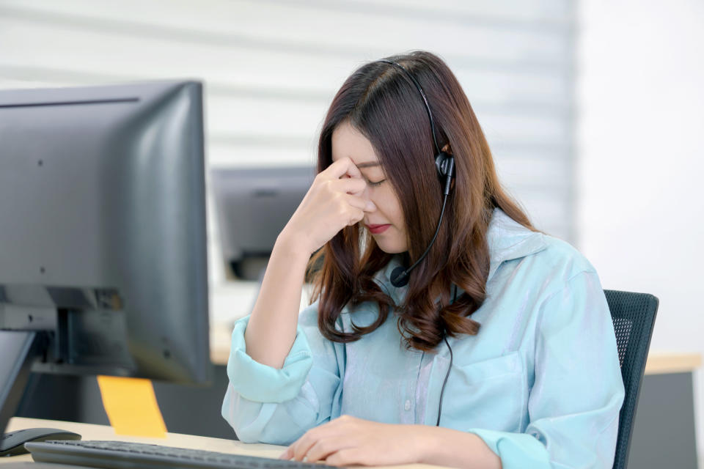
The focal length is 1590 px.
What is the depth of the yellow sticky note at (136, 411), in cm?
181.2
